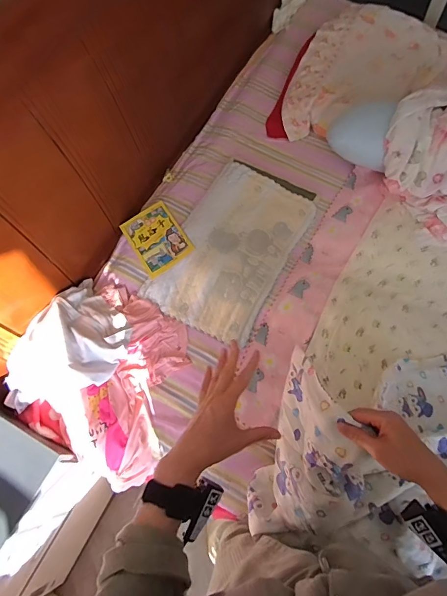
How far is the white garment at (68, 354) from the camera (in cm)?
93.6
